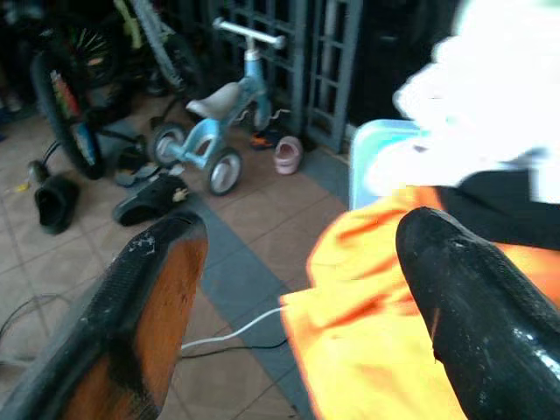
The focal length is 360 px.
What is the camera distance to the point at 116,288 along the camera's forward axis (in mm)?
62

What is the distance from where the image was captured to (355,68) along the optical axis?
43.13 inches

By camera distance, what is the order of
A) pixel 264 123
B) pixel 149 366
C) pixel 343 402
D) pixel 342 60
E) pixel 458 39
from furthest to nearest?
1. pixel 264 123
2. pixel 342 60
3. pixel 458 39
4. pixel 343 402
5. pixel 149 366

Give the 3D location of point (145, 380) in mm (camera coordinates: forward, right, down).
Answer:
(64, -25, 31)

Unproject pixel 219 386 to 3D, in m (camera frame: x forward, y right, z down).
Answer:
(0.823, -0.150, 0.405)

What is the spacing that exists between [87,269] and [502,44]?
1093 mm

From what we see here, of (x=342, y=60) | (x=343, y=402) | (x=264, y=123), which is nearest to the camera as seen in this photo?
(x=343, y=402)

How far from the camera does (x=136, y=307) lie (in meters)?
0.061

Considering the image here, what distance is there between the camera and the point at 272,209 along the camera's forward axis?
114.3cm

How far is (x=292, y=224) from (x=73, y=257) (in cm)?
65.7

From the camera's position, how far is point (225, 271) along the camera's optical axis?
3.264 ft

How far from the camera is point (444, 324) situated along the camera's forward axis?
74mm

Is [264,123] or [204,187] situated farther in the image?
[264,123]

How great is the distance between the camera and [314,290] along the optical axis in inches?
10.01

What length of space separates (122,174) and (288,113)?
2.094 ft

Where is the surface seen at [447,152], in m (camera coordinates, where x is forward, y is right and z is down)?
(0.206, 0.094, -0.034)

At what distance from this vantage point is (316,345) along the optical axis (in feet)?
0.777

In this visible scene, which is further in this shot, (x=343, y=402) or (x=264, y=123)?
(x=264, y=123)

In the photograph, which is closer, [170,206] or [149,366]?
[149,366]

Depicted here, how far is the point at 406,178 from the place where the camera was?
234 millimetres

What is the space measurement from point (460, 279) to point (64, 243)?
1.232 meters

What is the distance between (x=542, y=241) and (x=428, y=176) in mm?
75

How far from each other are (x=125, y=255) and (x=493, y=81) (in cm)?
21.5
